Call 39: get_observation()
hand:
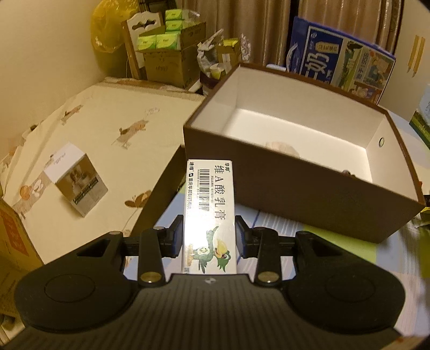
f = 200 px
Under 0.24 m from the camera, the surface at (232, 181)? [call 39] yes
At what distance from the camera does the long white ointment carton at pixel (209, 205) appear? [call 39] It's 0.144 m away.
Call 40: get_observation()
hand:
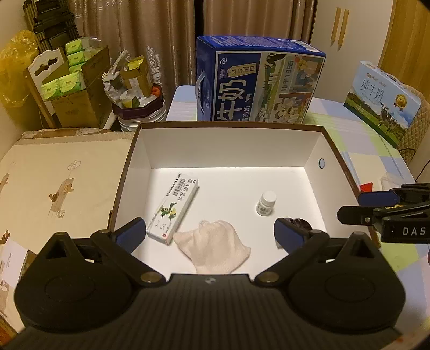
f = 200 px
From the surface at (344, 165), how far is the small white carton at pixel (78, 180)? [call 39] 0.680 m
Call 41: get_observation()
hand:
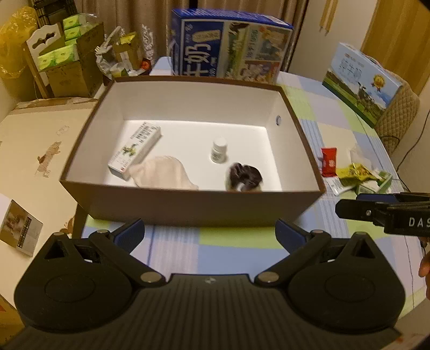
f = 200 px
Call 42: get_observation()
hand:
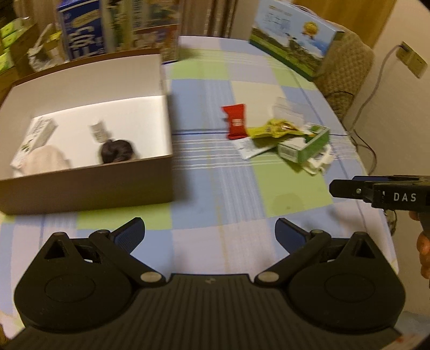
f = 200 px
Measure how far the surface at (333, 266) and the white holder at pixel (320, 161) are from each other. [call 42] Straight line: 0.331 m.
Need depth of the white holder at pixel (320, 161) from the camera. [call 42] 0.340 m from the camera.
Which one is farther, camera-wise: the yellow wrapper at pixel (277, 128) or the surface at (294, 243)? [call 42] The yellow wrapper at pixel (277, 128) is more distant.
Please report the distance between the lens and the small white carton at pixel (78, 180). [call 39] It's roughly 0.498 m from the lens.
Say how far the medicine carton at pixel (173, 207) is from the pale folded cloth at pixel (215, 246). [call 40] It comes to 0.098 m.
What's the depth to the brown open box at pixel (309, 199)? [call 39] About 0.221 m from the camera.
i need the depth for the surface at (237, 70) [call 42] 0.501 m or so.
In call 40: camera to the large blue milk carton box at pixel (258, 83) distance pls Close to 0.360 m.
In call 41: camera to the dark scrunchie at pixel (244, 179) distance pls Somewhere near 0.331 m.
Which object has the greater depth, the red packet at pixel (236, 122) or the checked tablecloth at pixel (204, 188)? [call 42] I think the red packet.
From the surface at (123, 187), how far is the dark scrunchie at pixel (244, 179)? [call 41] About 0.199 m, straight-line.
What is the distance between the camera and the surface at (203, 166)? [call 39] It's roughly 0.162 m from the lens.
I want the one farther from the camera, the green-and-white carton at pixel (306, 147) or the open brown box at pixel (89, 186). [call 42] That would be the green-and-white carton.
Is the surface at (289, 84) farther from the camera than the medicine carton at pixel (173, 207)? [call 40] yes
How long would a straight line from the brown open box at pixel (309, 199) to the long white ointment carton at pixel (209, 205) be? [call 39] Approximately 0.145 m.
